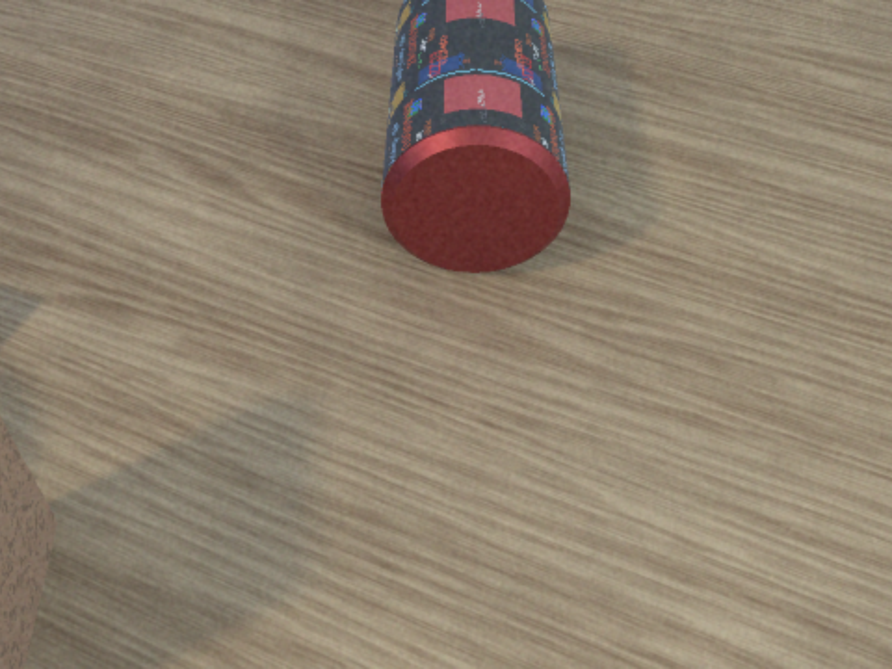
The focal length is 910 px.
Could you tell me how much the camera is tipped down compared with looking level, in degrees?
48

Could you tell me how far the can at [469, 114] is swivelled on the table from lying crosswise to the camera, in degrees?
89

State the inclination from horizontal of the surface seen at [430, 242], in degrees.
90

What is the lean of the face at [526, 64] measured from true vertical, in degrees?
58

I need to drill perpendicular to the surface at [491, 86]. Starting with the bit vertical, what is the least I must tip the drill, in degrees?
6

